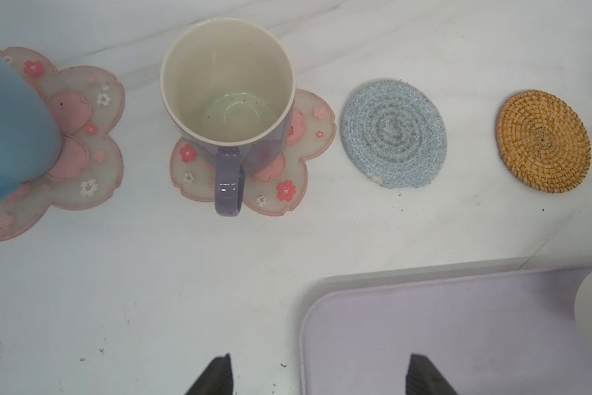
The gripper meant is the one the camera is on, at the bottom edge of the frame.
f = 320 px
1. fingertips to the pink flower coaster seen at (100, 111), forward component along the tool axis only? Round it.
9in
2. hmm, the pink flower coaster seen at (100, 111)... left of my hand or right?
left
